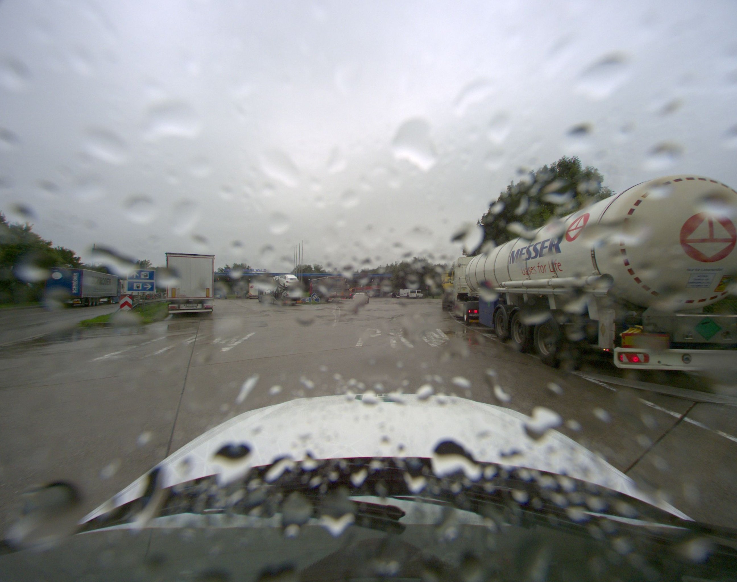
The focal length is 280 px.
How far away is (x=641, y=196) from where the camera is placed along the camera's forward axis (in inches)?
160

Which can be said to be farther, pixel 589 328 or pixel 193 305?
pixel 193 305

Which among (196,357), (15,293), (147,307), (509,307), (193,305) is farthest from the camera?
(15,293)

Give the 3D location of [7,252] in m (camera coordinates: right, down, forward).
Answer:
(-36.60, -3.62, 27.54)

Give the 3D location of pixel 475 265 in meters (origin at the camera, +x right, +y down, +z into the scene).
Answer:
(4.42, -1.04, 11.99)

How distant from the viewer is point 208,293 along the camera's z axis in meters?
18.0

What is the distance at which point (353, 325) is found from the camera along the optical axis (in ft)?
40.2

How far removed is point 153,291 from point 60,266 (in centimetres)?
2698

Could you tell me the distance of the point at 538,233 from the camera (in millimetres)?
6726

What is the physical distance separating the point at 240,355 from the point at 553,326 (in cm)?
689

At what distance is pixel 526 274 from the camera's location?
6998 millimetres

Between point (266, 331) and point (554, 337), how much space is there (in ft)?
30.3

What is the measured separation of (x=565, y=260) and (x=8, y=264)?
4887 cm

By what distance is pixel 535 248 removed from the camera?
6483 mm

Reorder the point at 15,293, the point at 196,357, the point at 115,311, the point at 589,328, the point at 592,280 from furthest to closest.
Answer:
the point at 15,293
the point at 115,311
the point at 196,357
the point at 592,280
the point at 589,328

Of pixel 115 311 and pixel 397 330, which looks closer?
pixel 397 330

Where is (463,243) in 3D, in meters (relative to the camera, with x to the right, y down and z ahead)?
(16.59, -8.46, 50.98)

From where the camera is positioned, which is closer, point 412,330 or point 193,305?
point 412,330

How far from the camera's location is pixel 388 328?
11.3 meters

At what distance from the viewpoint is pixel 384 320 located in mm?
14348

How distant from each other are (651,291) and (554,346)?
174cm

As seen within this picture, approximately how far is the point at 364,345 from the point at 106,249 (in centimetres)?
1997

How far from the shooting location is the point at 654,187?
13.4ft
